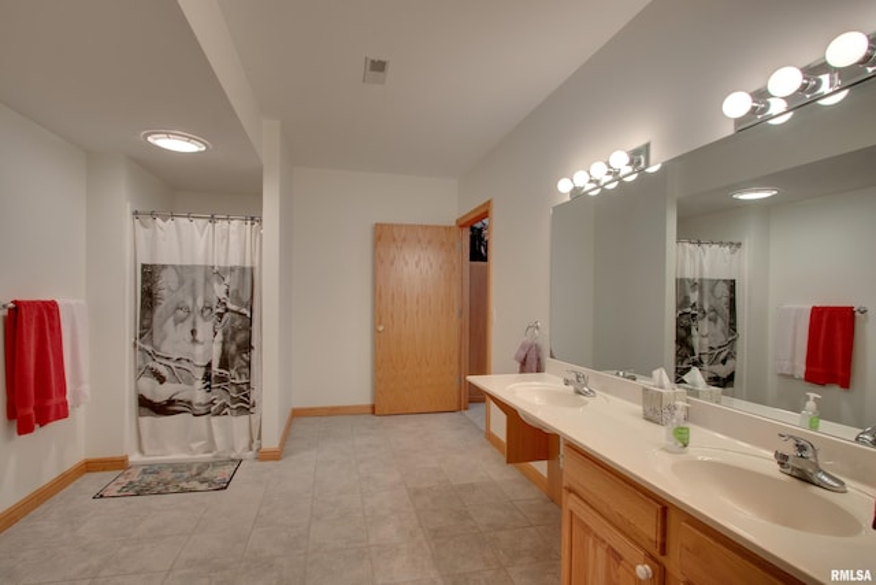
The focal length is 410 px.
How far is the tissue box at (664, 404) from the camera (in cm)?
159.7
